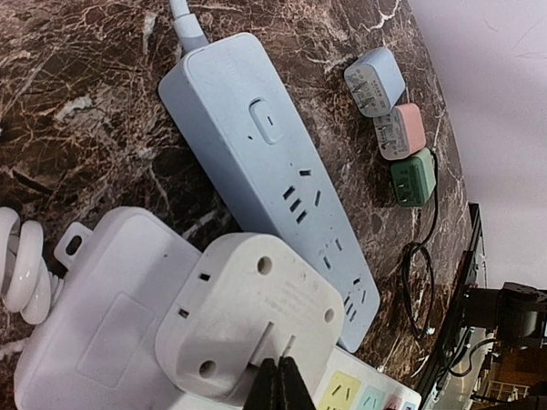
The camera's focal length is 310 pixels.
Input: I'd like the distance from the camera to the marble desk near [78, 67].
Output: It's roughly 3.8 in from the lens.
Input: What is the distance between the camera and the white adapter near [251, 304]?
Output: I'd estimate 3.5 in.
Input: Is the spot at [333, 136] more in the foreground than the spot at [15, 255]?
Output: no
Input: Okay, the spot at [314, 213] versus the spot at [257, 403]: which one's closer to the camera?
Output: Looks like the spot at [257, 403].
Input: Is the spot at [58, 291] located more distant from the camera compared to the spot at [78, 106]?
Output: no
Input: How far does the spot at [15, 255] sit from the white adapter near [251, 304]?
Output: It comes to 2.8 in.
